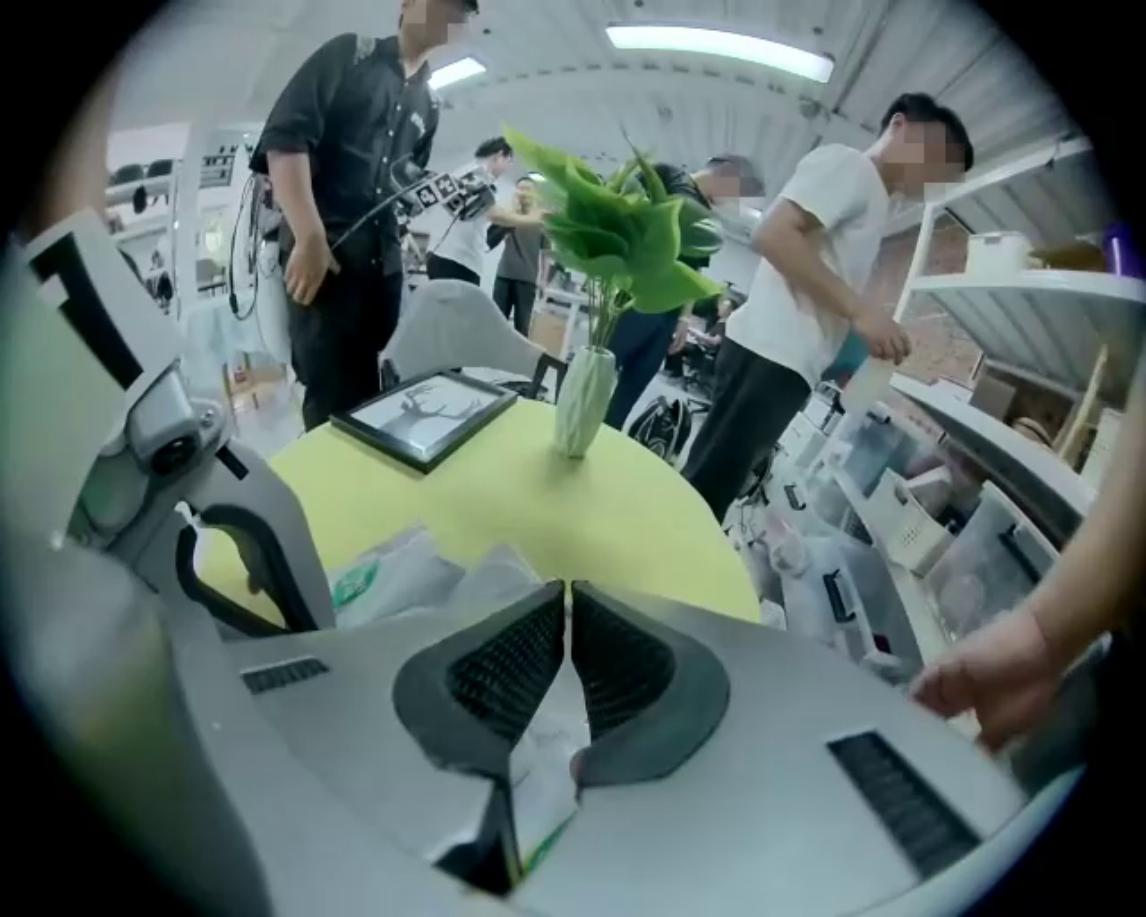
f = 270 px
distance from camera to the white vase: 27.0 cm
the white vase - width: 5.0 cm
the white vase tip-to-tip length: 12.2 cm
